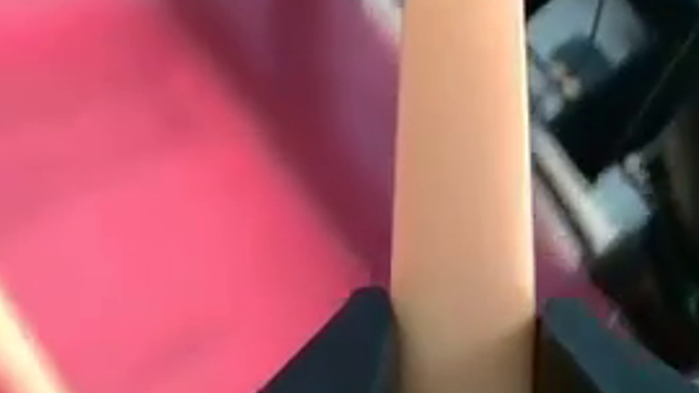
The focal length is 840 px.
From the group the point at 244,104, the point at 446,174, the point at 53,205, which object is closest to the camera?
the point at 446,174

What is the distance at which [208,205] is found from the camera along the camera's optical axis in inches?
10.54

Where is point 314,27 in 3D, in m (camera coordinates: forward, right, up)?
(0.281, -0.012, 0.057)

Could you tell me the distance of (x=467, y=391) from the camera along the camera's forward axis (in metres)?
0.10

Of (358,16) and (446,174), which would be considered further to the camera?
(358,16)

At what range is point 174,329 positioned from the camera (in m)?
0.24

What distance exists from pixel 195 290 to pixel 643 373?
18.5 centimetres

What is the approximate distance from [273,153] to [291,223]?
0.03m

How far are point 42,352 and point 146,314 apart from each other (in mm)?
32

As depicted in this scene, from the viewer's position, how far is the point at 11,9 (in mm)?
261

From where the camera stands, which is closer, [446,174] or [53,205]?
[446,174]

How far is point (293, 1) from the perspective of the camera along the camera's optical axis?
0.921ft

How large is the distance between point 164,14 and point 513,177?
8.85 inches

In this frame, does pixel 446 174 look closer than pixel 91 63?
Yes

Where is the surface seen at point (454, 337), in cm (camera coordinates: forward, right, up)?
(9.7, 1.2, -1.6)

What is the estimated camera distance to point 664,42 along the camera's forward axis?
65.6 centimetres

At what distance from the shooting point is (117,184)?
0.826ft

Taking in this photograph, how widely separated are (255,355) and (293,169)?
0.07 meters

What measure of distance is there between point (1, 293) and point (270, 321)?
79mm

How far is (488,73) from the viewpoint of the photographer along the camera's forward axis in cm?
10.4

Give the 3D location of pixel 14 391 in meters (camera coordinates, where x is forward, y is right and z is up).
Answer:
(0.196, -0.077, -0.045)

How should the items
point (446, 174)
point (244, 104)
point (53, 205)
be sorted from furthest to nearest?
point (244, 104) → point (53, 205) → point (446, 174)

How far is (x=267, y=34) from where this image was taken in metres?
0.29
